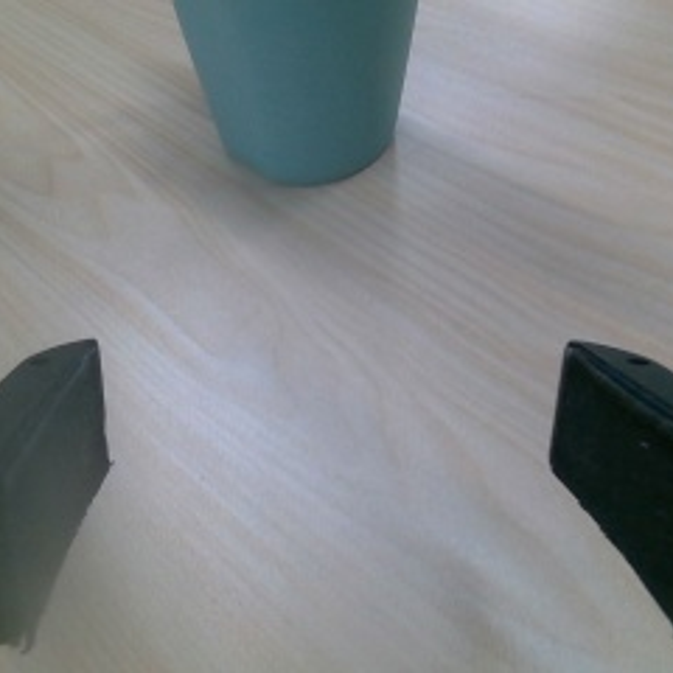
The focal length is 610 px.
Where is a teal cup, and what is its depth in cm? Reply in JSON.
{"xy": [298, 60], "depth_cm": 18.6}
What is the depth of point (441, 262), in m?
0.206
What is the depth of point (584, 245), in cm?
20.3
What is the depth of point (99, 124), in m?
0.276
